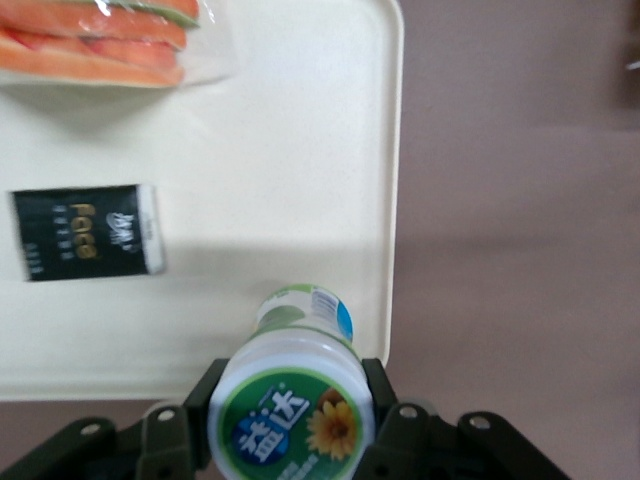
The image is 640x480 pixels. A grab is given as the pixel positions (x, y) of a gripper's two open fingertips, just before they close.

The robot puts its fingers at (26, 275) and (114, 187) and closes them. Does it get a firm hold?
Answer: No

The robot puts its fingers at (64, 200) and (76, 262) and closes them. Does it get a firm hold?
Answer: No

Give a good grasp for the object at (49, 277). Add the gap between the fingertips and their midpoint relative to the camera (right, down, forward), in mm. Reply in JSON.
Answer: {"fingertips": [[88, 168], [108, 287]], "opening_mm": 75, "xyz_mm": [-142, -7, 240]}

